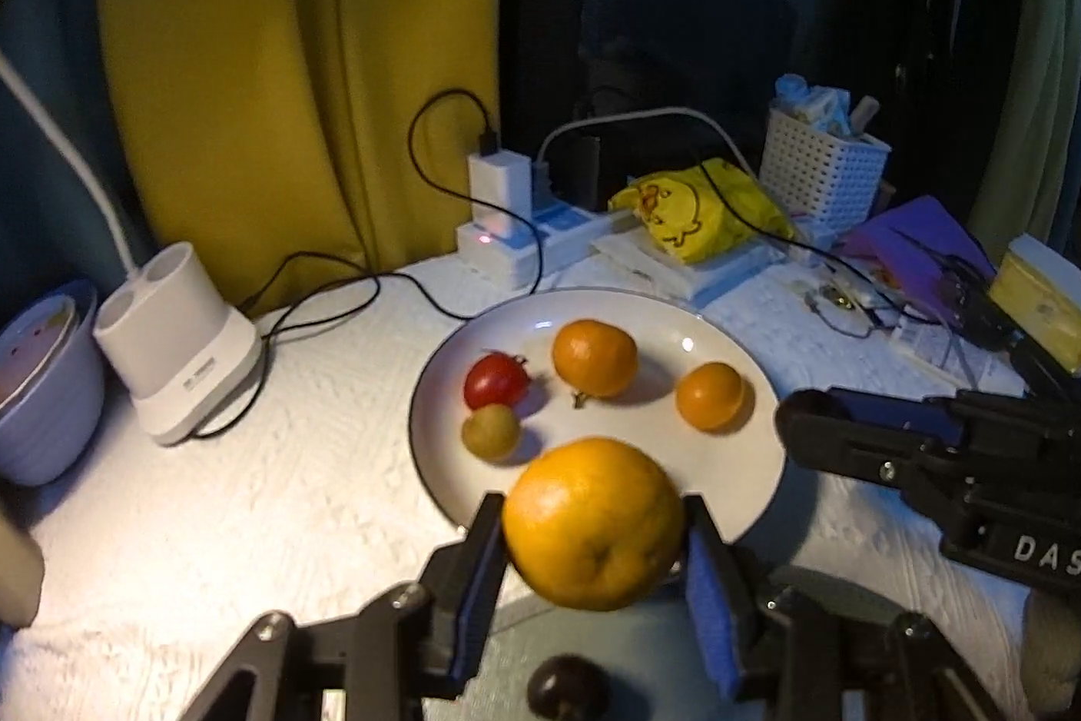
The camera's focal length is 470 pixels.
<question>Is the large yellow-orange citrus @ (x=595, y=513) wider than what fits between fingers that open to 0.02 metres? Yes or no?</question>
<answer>Yes</answer>
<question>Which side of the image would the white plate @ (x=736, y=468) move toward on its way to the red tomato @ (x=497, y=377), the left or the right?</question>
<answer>Left</answer>
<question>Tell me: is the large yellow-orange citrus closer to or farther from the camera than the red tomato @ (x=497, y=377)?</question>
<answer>Closer</answer>
